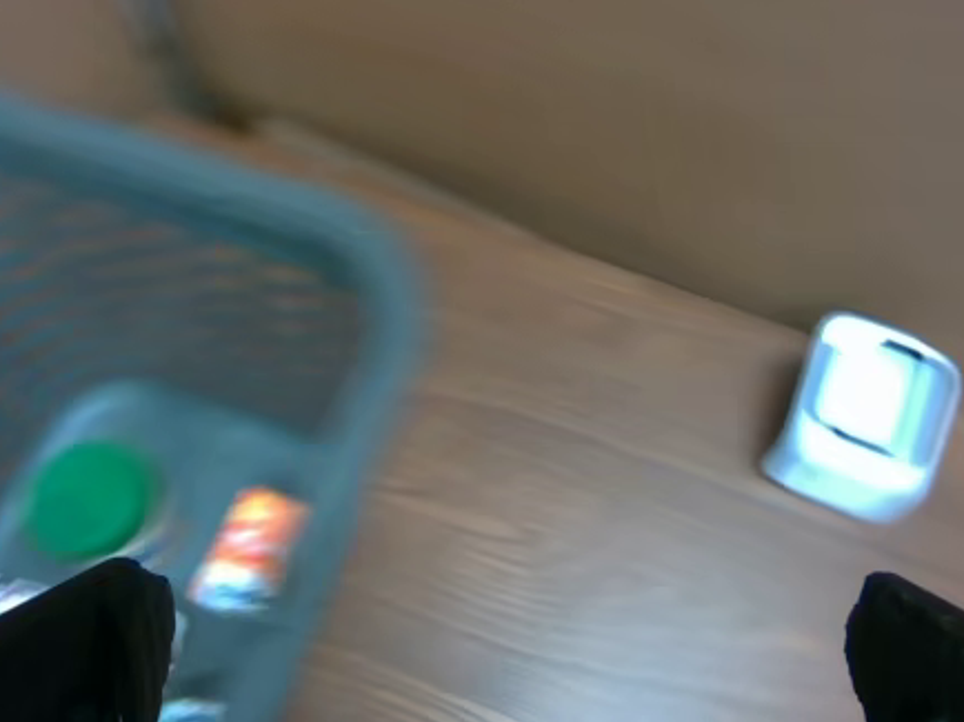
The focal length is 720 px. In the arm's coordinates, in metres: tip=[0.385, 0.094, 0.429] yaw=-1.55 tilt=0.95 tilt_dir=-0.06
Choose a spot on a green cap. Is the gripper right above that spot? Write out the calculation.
Green cap: at (96, 480)
Spot straight below the gripper: (426, 709)
Gap right in the picture ≈ -0.199 m
Gap up in the picture ≈ 0.113 m
Picture right, in the arm's axes = (cos(yaw), sin(yaw)) = (cos(-1.55), sin(-1.55)) = (0.021, -1.000)
Picture up, in the arm's axes = (-sin(yaw), cos(yaw)) = (1.000, 0.021)
Move = gap right × picture right + gap up × picture up = -0.199 × (0.021, -1.000) + 0.113 × (1.000, 0.021) = (0.109, 0.201) m
Goal = tip + move = (0.385, 0.094) + (0.109, 0.201) = (0.494, 0.295) m
Distance to move = √(0.109² + 0.201²) = 0.229 m
Lined up (within 0.02 m)? 0.229 ≥ 0.02, so no
